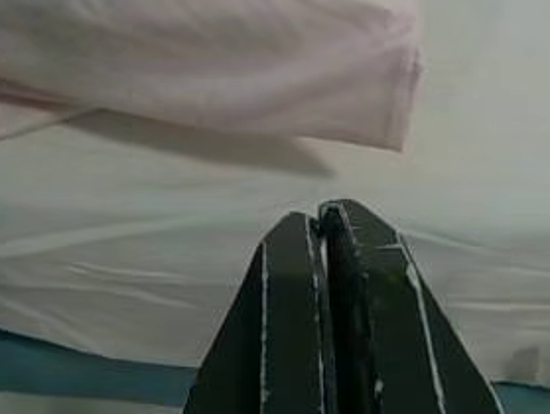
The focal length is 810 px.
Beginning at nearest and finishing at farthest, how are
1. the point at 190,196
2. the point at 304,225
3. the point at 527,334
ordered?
the point at 304,225 < the point at 190,196 < the point at 527,334

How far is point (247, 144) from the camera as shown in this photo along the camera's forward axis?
392mm

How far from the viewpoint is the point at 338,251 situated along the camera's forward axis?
0.090 meters

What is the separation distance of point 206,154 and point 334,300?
1.020ft

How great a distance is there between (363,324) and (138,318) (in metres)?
0.405

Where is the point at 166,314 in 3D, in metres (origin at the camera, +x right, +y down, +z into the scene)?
(-0.063, 0.061, 0.463)

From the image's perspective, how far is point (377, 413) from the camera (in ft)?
0.230

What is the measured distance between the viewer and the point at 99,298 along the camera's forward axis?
1.484 feet

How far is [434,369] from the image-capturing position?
0.074m

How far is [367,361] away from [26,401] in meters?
0.741

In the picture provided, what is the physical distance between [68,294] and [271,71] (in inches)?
7.65

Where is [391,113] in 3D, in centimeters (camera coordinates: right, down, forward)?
(5.0, -4.1, 34.4)

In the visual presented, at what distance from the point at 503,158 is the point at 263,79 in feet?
0.468

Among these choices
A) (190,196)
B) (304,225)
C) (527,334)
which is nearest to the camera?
(304,225)

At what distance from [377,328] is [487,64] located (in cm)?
37.4

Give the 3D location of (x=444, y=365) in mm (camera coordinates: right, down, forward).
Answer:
(16, 15, 75)

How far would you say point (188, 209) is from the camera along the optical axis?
396 millimetres

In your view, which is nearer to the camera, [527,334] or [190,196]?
[190,196]

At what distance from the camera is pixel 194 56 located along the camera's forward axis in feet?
1.092

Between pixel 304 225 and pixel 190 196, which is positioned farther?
pixel 190 196

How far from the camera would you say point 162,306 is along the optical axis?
454mm

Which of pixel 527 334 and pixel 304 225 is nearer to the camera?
pixel 304 225

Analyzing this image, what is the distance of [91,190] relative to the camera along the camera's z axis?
39.2cm
